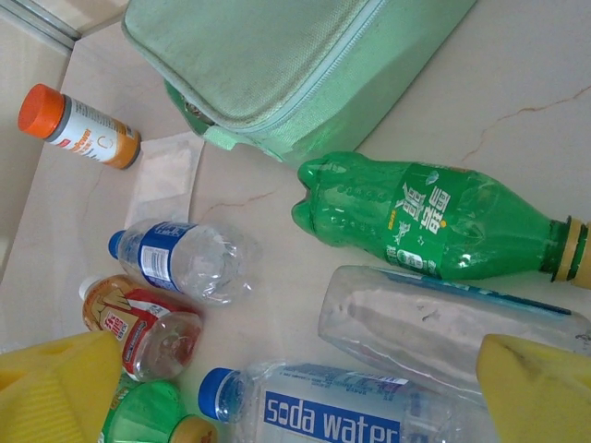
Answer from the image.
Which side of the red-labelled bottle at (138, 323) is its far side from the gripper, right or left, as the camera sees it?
Left.
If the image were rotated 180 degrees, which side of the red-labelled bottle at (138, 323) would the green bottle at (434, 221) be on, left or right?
Left.
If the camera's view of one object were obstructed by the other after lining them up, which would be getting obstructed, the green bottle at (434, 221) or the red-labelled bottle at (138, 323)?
The red-labelled bottle.
